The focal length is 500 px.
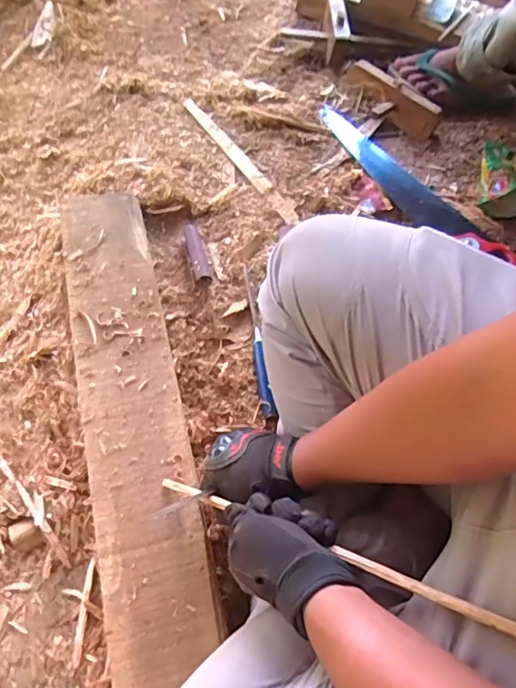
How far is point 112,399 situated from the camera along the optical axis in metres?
0.622

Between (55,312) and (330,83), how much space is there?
2.244 feet

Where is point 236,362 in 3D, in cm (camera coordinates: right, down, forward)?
(-3.0, 2.6, 69.6)

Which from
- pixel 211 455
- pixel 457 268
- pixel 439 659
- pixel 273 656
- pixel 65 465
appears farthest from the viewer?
pixel 65 465

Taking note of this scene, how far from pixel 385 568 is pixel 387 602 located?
0.053 metres

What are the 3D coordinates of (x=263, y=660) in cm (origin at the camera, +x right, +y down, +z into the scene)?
(0.5, 25.0, 39.3)

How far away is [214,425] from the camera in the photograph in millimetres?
661

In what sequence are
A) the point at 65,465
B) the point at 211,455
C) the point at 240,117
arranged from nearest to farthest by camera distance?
the point at 211,455 < the point at 65,465 < the point at 240,117

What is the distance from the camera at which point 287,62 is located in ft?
3.301

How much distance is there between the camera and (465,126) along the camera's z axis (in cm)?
94.5

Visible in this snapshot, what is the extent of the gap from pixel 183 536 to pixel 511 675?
0.334 m

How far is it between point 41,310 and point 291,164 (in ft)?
1.553

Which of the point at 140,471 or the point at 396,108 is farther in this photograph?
the point at 396,108

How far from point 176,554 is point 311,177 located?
0.619 m

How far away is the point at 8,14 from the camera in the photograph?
95.7 cm

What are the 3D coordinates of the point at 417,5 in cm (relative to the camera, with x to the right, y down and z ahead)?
(32.3, -68.4, 100.5)

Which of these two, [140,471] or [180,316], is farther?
[180,316]

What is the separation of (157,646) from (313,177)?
0.706 metres

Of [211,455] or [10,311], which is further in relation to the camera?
[10,311]

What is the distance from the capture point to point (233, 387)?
2.232ft

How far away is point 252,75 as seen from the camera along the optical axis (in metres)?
0.958

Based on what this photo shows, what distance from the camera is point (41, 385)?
682mm

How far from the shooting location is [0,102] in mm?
893
